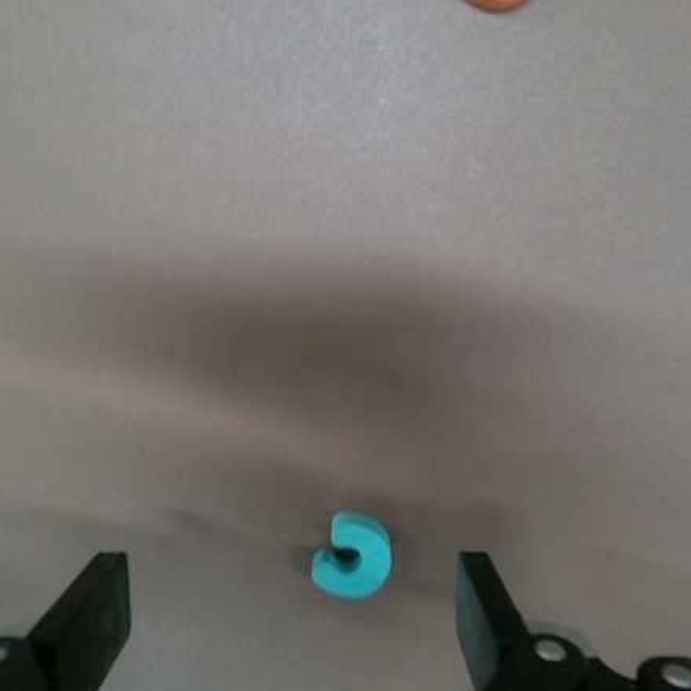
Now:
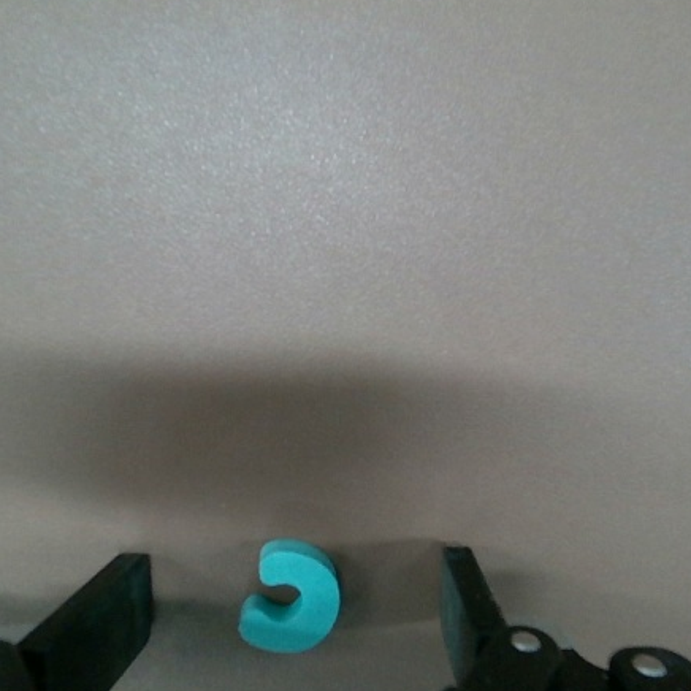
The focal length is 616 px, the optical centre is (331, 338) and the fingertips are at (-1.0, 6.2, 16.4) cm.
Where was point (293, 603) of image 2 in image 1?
[355, 560]
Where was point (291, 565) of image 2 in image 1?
[355, 534]
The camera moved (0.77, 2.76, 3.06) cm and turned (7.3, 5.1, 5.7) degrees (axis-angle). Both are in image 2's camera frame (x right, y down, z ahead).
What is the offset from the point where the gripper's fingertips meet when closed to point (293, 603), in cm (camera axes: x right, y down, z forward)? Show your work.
Match in image 1: (355, 560)
Lens distortion: small
Corrected for the turn = (355, 560) rotated by (-7.3, -5.1, -5.7) degrees = (327, 652)
Parallax in y = 652 - 603 = 49 px
Pixels from centre = 652 - 338 = 314 px
Depth = (focal length · move down - pixels from centre · move ahead) / parallax = (616 · 2.76 - 314 · 3.06) / 49 = (1700.16 - 960.84) / 49 = 739.32 / 49 = 15.1 cm
Right of the camera = (x - centre x) · depth / focal length = (293 - 331) · 15.1 / 616 = -0.9 cm
Down from the camera = (y - centre y) · depth / focal length = (603 - 338) · 15.1 / 616 = 6.5 cm
Offset = (right, down, depth) - fingertips = (-0.9, 6.5, 15.1) - (-1.0, 6.2, 16.4) = (0.1, 0.3, -1.3) cm
Between the fingers? yes
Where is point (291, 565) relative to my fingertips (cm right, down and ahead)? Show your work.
Match in image 1: (355, 534)
Lens distortion: small
Corrected for the turn = (355, 534) rotated by (-7.3, -5.1, -5.7) degrees = (324, 623)
Parallax in y = 623 - 565 = 58 px
Pixels from centre = 623 - 338 = 285 px
Depth = (focal length · move down - pixels from centre · move ahead) / parallax = (616 · 2.76 - 285 · 3.06) / 58 = (1700.16 - 872.1) / 58 = 828.06 / 58 = 14.3 cm
Right of the camera = (x - centre x) · depth / focal length = (291 - 331) · 14.3 / 616 = -0.9 cm
Down from the camera = (y - centre y) · depth / focal length = (565 - 338) · 14.3 / 616 = 5.3 cm
Offset = (right, down, depth) - fingertips = (-0.9, 5.3, 14.3) - (-1.0, 6.2, 16.4) = (0.1, -0.9, -2.1) cm
Between the fingers? maybe
